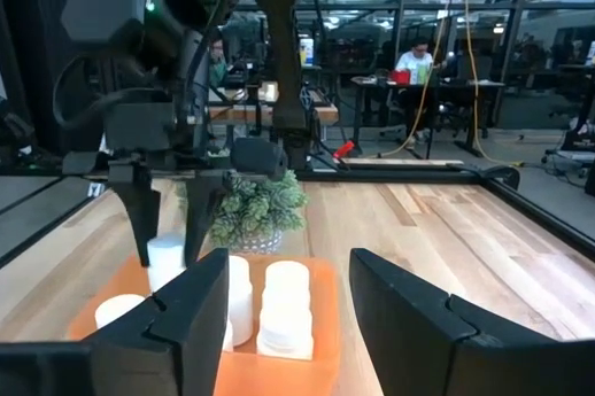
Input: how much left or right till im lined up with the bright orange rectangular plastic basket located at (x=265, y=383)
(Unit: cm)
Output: Left by 0.8 cm
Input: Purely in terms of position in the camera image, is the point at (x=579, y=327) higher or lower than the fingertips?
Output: Lower
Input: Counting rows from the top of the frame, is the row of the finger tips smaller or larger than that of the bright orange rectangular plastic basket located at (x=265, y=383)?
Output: Smaller
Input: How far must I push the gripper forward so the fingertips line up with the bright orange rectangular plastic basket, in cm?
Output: 8.3 cm
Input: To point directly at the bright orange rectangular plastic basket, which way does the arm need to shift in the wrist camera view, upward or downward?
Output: Down
